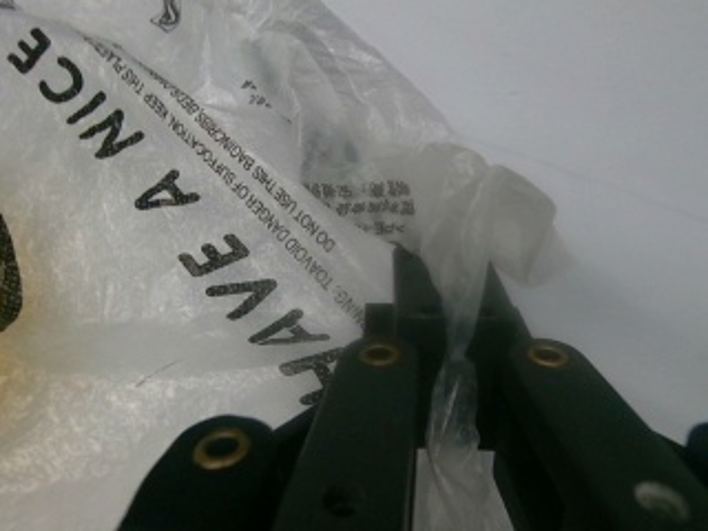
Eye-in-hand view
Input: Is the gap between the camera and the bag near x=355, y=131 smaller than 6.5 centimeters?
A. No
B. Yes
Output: A
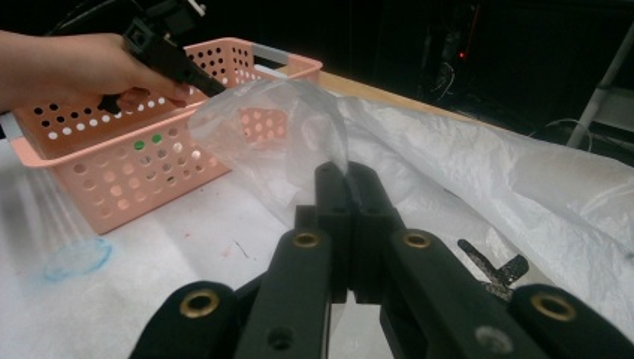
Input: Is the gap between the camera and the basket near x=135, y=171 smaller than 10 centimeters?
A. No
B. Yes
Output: A
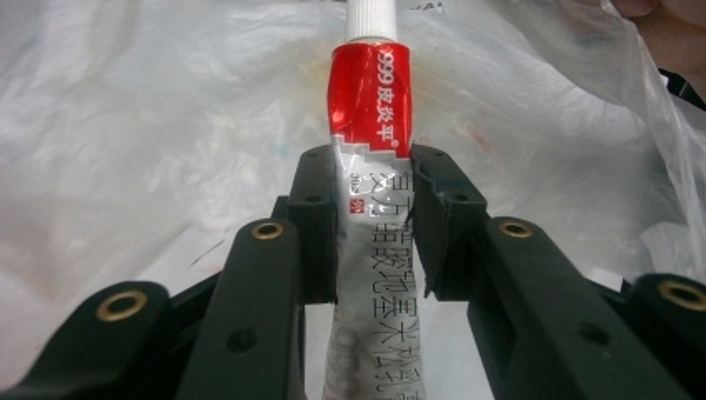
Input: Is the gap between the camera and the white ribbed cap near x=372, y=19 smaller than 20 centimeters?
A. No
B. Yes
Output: B
